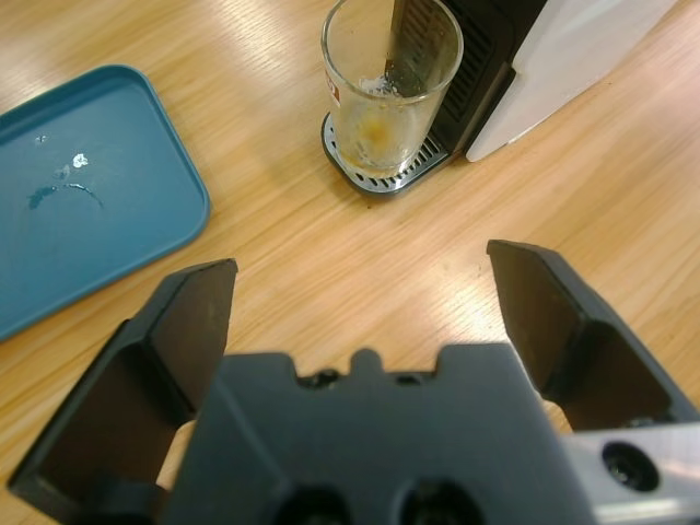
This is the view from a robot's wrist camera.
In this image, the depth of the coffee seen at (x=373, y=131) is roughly 7.3 inches.
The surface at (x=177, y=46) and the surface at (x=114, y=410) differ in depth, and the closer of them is the surface at (x=114, y=410).
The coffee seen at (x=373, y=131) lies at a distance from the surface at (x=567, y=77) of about 5.7 inches.
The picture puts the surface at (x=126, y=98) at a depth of 10.4 inches.
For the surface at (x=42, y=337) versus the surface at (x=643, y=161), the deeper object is the surface at (x=643, y=161).
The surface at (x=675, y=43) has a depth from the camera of 12.3 inches.
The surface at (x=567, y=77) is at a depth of 8.5 inches.
